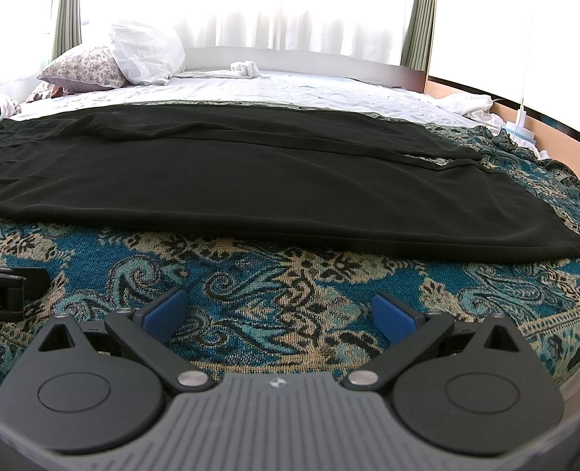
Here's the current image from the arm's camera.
Query: Find the depth of the white pillow at (x=148, y=53).
Result: 34.3 in
Query: Find the depth of the floral pillow at (x=83, y=68).
Result: 31.6 in
Query: Find the depth of point (x=156, y=34).
Result: 35.8 in
Query: Find the depth of point (x=315, y=292).
Result: 6.1 in
Query: Find the depth of point (x=52, y=75).
Result: 30.1 in
Query: Find the depth of point (x=94, y=248).
Result: 6.2 in
